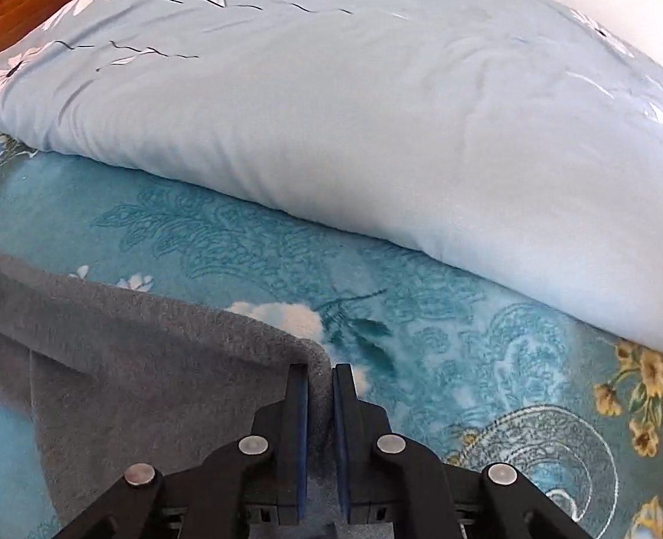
For this image, determine the depth of pixel [235, 40]. (Unit: inches) Answer in a sentence.
Answer: In camera coordinates, pixel [235, 40] has a depth of 12.9 inches.
Find the pale blue quilt. Give the pixel, then the depth in inches.
Answer: [375, 111], 10.4 inches
What's the range from the camera to pixel [621, 342] (inches)? Answer in a sentence.
Answer: Along the camera's viewing axis, pixel [621, 342] is 8.4 inches out.
